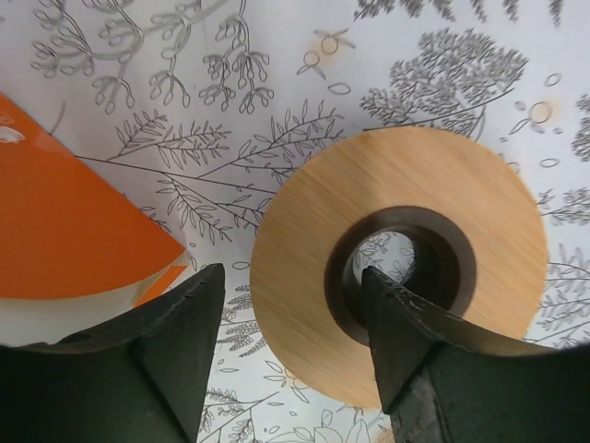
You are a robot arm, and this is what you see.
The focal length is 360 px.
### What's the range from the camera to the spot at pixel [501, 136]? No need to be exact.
16 centimetres from the camera.

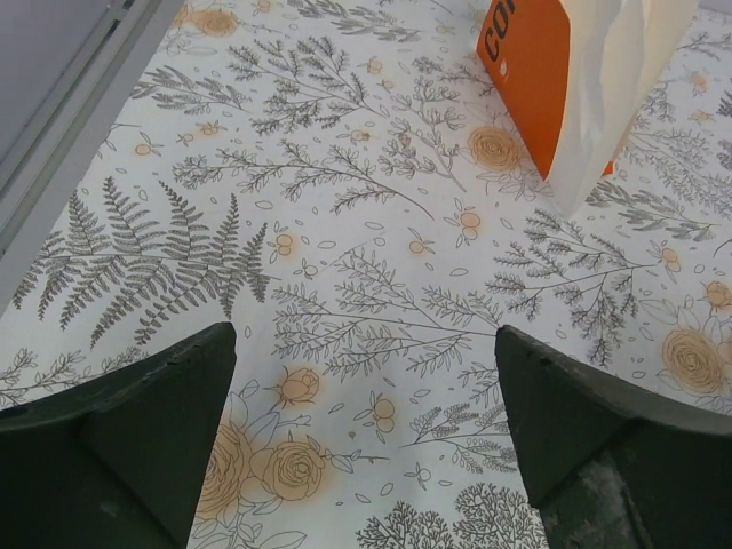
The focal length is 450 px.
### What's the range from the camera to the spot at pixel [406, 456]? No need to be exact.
22 centimetres from the camera.

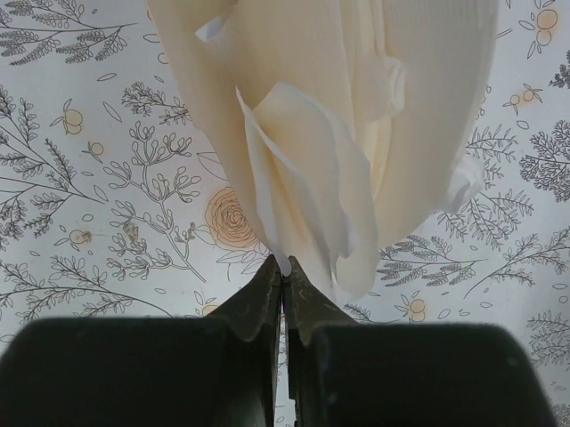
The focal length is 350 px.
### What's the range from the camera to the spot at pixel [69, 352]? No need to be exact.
3 centimetres from the camera.

